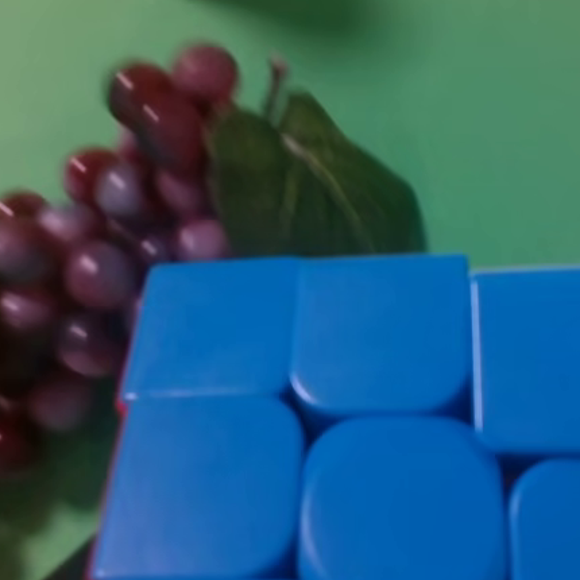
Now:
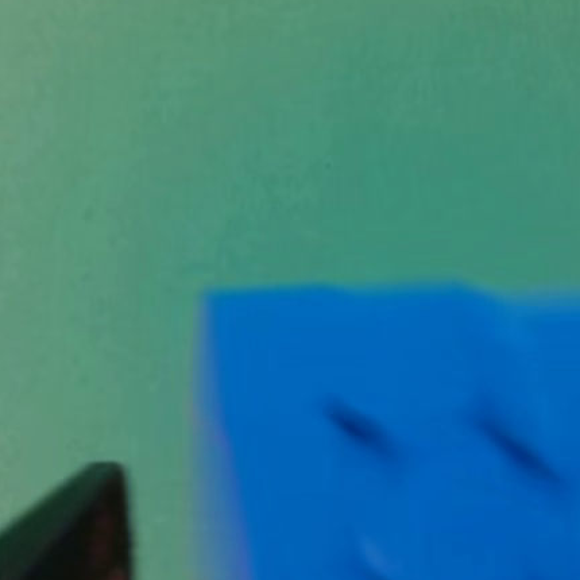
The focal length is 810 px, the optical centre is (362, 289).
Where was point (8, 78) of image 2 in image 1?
out of view
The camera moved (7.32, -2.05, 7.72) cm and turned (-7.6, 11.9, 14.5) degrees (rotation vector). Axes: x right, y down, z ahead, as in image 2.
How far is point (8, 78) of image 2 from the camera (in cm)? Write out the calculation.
In image 1: out of view, so can't triangulate
Depth by eye ≈ 15.3 cm
